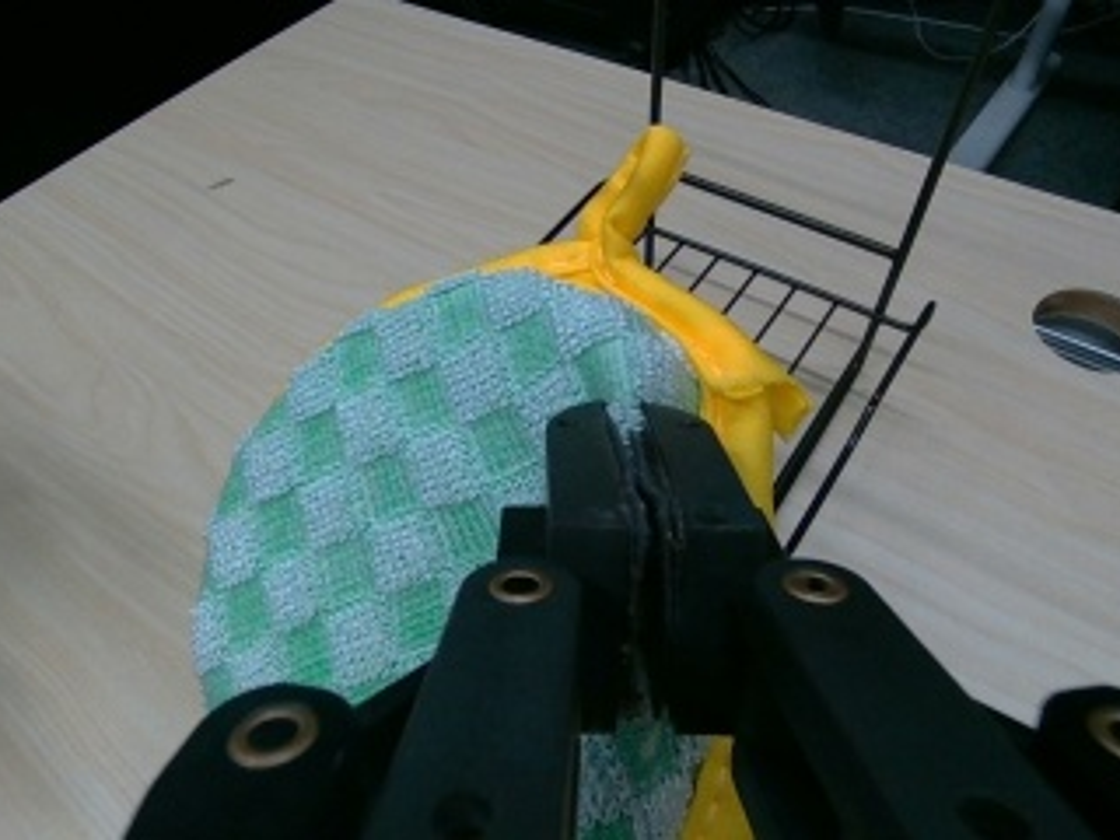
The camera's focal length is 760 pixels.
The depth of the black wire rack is 0.338 m.
